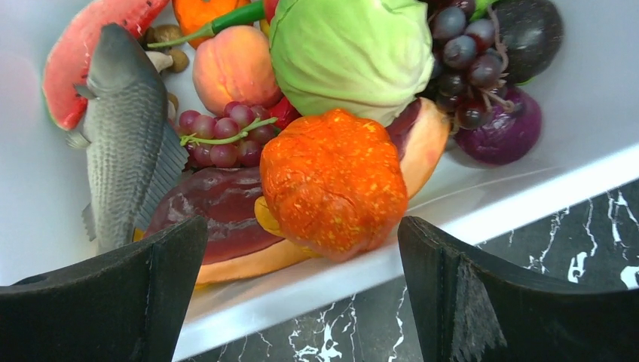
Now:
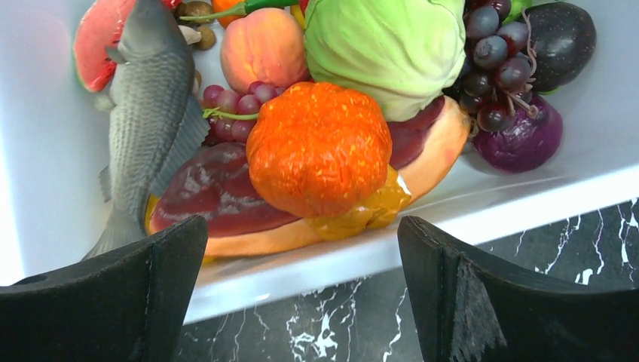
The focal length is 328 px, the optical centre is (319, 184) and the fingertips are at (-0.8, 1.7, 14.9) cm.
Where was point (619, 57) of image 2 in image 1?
[588, 44]
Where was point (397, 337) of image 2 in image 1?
[400, 340]
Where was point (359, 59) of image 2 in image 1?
[326, 75]
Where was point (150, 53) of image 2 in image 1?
[119, 86]
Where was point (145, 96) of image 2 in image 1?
[120, 130]
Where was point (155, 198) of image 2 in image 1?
[140, 232]
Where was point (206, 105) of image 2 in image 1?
[183, 132]
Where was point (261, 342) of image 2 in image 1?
[266, 359]
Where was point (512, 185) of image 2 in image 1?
[501, 179]
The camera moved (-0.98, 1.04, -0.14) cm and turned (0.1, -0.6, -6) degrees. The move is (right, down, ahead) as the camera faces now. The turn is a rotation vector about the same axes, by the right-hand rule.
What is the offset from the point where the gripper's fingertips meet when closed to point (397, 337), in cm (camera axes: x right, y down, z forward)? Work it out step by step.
Match in image 1: (400, 340)
Lens distortion: small
Corrected for the turn = (400, 340) rotated by (-0.1, 0.6, 6) degrees = (387, 349)
Shift in y = 349 − 337 = 12 px
Pixels from centre = 349 − 184 = 165 px
Depth = (focal length × move down − pixels from centre × move ahead) ÷ shift = (328 × 1.04 − 165 × (-0.14)) ÷ 12 = (341.12 − (-23.1)) ÷ 12 = 364.22 ÷ 12 = 30.4 cm
Right of the camera ≈ 7.2 cm
Down from the camera ≈ 14.3 cm
Offset = (right, down, depth) − fingertips = (7.2, 14.3, 30.4) − (-0.8, 1.7, 14.9) = (8.0, 12.6, 15.5) cm
Between the fingers? no
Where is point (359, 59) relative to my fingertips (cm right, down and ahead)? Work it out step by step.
Match in image 1: (326, 75)
Lens distortion: small
Corrected for the turn = (326, 75) rotated by (-0.1, 0.6, 6) degrees = (341, 77)
Shift in x = 341 − 359 = -18 px
Pixels from centre = 341 − 319 = 22 px
Depth = (focal length × move right − pixels from centre × move ahead) ÷ shift = (328 × (-0.98) − 22 × (-0.14)) ÷ (-18) = (-321.44 − (-3.08)) ÷ (-18) = -318.36 ÷ (-18) = 17.7 cm
Right of the camera = (x − centre x) × depth ÷ focal length = (359 − 319) × 17.7 ÷ 328 = 2.2 cm
Down from the camera = (y − centre y) × depth ÷ focal length = (59 − 184) × 17.7 ÷ 328 = -6.7 cm
Offset = (right, down, depth) − fingertips = (2.2, -6.7, 17.7) − (-0.8, 1.7, 14.9) = (3.0, -8.4, 2.8) cm
Between the fingers? no
